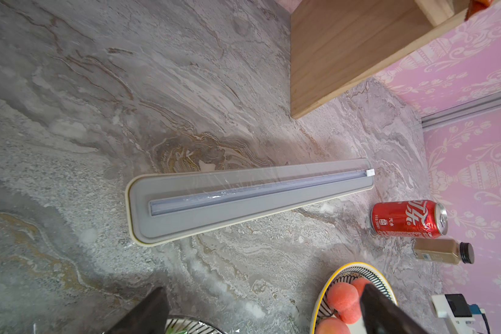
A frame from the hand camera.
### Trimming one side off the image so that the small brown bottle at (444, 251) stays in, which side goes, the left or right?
left

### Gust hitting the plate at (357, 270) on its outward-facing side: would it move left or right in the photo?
left

